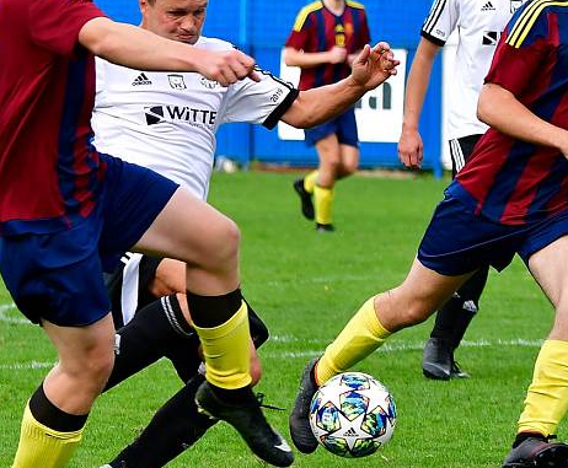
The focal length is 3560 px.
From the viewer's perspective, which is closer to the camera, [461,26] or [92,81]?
[92,81]

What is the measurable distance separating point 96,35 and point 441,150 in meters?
35.2

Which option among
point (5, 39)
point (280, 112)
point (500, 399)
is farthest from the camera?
point (500, 399)

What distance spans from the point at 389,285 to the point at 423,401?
7.96 metres

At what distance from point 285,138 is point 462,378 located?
30160mm

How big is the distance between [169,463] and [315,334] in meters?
6.12

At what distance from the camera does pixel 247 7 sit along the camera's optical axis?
47402 millimetres

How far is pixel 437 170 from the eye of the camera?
4444cm

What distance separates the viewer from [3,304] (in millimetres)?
20264

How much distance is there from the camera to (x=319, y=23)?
31.2 meters

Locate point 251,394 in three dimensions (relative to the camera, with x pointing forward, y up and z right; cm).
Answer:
(1060, -48, -10)

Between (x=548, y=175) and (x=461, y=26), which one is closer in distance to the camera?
(x=548, y=175)

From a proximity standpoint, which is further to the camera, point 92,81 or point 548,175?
point 548,175

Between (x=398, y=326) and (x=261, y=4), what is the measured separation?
35.0 metres

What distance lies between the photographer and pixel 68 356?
9788 mm

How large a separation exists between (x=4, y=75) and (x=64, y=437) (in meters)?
1.04

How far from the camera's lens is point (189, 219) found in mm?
10043

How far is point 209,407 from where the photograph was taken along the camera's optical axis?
10599 millimetres

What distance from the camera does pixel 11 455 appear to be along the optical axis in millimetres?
12018

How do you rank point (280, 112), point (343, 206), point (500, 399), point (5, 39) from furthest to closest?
point (343, 206) > point (500, 399) > point (280, 112) > point (5, 39)

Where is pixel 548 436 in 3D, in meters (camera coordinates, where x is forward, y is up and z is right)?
(11.16, -0.64, 0.83)

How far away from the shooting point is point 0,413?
1353cm

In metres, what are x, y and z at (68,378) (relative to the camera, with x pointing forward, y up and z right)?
(9.84, -0.40, -0.60)
